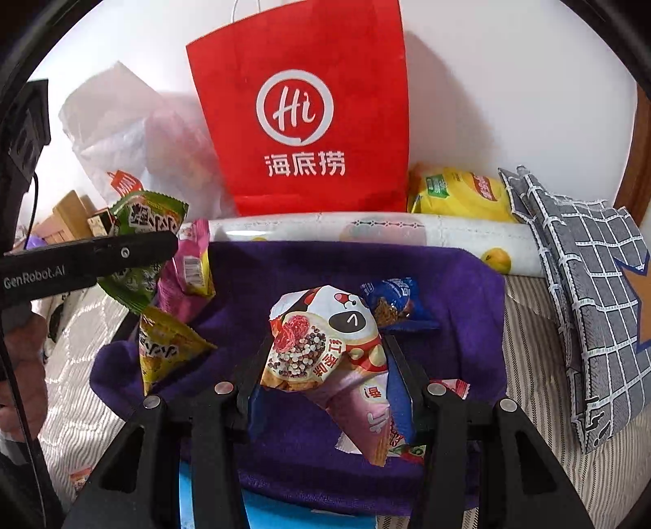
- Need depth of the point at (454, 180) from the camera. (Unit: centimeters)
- 27.4 centimeters
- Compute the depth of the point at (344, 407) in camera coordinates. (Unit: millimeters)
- 94 millimeters
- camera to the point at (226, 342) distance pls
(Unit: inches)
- 8.0 inches
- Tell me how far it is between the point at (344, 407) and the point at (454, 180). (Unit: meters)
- 0.295 meters
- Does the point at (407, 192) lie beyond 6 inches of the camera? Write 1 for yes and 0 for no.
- 1
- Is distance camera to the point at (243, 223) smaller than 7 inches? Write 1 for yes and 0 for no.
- 0
